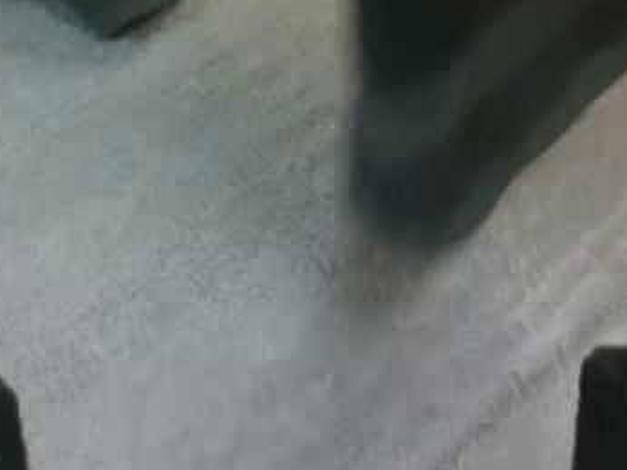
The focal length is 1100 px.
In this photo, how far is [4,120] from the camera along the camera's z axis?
18.59 inches

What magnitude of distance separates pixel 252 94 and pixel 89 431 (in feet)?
0.568

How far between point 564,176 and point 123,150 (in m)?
0.189

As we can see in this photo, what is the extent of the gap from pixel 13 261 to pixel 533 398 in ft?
0.675

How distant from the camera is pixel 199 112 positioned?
19.02 inches

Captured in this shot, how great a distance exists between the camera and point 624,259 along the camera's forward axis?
0.454 metres

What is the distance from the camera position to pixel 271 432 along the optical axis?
0.398 metres

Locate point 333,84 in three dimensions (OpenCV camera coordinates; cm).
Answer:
(0.9, -6.9, 49.8)

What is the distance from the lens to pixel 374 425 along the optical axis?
0.403 m

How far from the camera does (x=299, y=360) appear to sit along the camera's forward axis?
1.364ft

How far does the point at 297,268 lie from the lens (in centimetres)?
43.9

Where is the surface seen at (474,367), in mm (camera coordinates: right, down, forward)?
(60, 49, 420)

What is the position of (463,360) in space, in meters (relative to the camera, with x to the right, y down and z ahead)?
(0.056, 0.047, 0.421)

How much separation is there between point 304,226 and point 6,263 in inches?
4.75

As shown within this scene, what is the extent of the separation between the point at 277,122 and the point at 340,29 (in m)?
0.067

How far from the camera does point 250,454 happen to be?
1.289 feet

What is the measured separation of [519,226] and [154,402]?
0.167 meters

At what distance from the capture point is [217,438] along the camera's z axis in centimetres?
39.6
